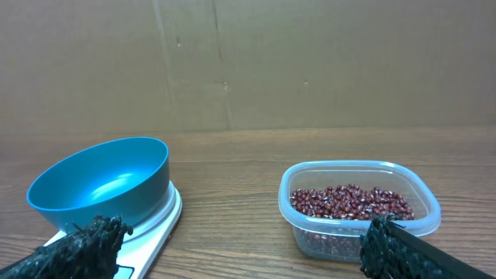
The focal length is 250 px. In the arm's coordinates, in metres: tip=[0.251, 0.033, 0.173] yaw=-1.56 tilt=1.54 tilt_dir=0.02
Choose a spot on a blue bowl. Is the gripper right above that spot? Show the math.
Blue bowl: pixel (107, 181)
Where the gripper would land: below the image
Error right in the image ~ -0.236 m
Error up in the image ~ 0.253 m
Image right, in the arm's axes = (cos(yaw), sin(yaw)) = (cos(-1.56), sin(-1.56)) = (0.011, -1.000)
Image up, in the arm's axes = (-sin(yaw), cos(yaw)) = (1.000, 0.011)
Move = error right * image right + error up * image up = -0.236 * (0.011, -1.000) + 0.253 * (1.000, 0.011) = (0.250, 0.239) m
Target = tip + move = (0.251, 0.033) + (0.250, 0.239) = (0.501, 0.272) m
Distance to move = sqrt(0.250**2 + 0.239**2) = 0.346 m
Lined up (within 0.02 m)? 0.346 >= 0.02, so no
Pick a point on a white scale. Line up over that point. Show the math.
White scale: pixel (143, 243)
Where the gripper would land: below the image
Error right in the image ~ -0.143 m
Error up in the image ~ 0.147 m
Image right, in the arm's axes = (cos(yaw), sin(yaw)) = (cos(-1.56), sin(-1.56)) = (0.011, -1.000)
Image up, in the arm's axes = (-sin(yaw), cos(yaw)) = (1.000, 0.011)
Move = error right * image right + error up * image up = -0.143 * (0.011, -1.000) + 0.147 * (1.000, 0.011) = (0.145, 0.145) m
Target = tip + move = (0.251, 0.033) + (0.145, 0.145) = (0.396, 0.178) m
Distance to move = sqrt(0.145**2 + 0.145**2) = 0.205 m
Lined up to begin with (within 0.02 m)? 0.205 >= 0.02, so no
